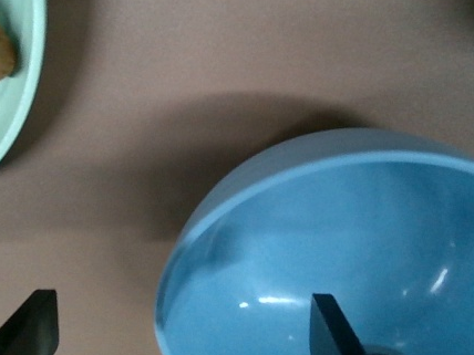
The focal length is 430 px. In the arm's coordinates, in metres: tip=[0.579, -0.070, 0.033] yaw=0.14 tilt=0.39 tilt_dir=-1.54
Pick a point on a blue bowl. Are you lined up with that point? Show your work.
Blue bowl: pixel (435, 251)
Spot straight below the gripper: (184, 316)
Error right in the picture: about 0.101 m
Error up in the picture: about 0.014 m
Picture right, in the arm's axes = (cos(yaw), sin(yaw)) = (cos(0.14), sin(0.14)) = (0.990, 0.140)
Picture up, in the arm's axes = (-sin(yaw), cos(yaw)) = (-0.140, 0.990)
Move = error right * picture right + error up * picture up = 0.101 * (0.990, 0.140) + 0.014 * (-0.140, 0.990) = (0.098, 0.028) m
Goal = tip + move = (0.579, -0.070) + (0.098, 0.028) = (0.677, -0.042) m
Distance to move = sqrt(0.098^2 + 0.028^2) = 0.102 m
Lined up (within 0.02 m)? 0.102 >= 0.02, so no
